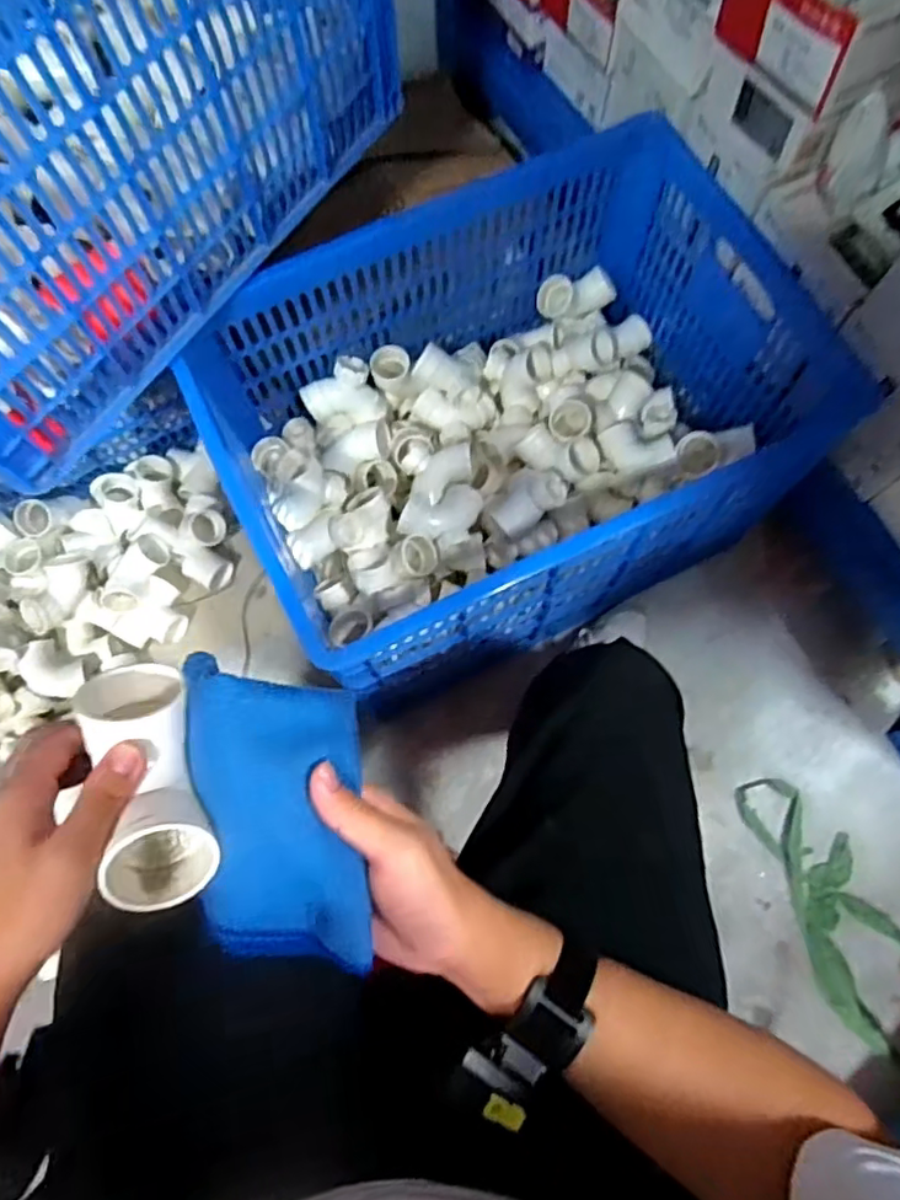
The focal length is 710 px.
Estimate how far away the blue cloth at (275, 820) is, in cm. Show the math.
Edges: (189, 656), (368, 970)
Real size ≈ 19.0 cm
Apparent size = √((368 - 189)² + (970 - 656)²) = 361 px
Distance = focal length · real size / apparent size = 710 · 19.0 / 361 = 37.4 cm
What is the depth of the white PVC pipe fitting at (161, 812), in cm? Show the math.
Edges: (129, 664), (164, 911)
Real size ≈ 13.3 cm
Apparent size = √((164 - 129)² + (911 - 664)²) = 249 px
Distance = focal length · real size / apparent size = 710 · 13.3 / 249 = 37.9 cm
